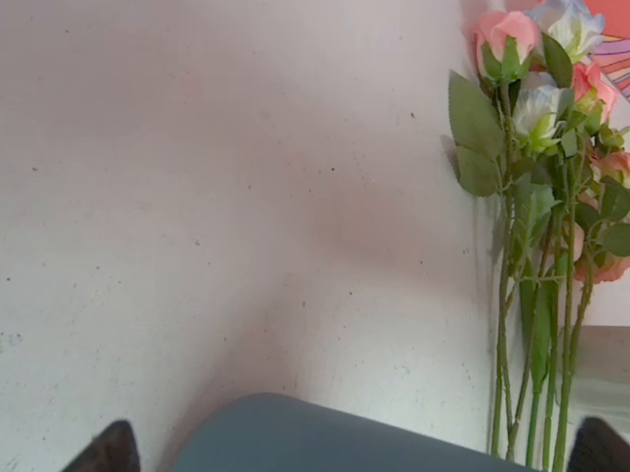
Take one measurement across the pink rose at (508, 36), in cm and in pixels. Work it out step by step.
Actual span ≈ 5.6 cm
Edge pixels: (475, 45), (538, 29)
Span in the image = sqrt((538 - 475)^2 + (45 - 29)^2) = 65 px
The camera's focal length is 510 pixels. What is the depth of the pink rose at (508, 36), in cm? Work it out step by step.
Depth = focal length * actual span / span in the image = 510 * 5.6 / 65 = 43.9 cm
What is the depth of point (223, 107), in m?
0.27
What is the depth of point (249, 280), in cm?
26.4
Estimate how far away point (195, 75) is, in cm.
26.3
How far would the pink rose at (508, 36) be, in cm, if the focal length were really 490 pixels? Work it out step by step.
Depth = focal length * actual span / span in the image = 490 * 5.6 / 65 = 42.2 cm
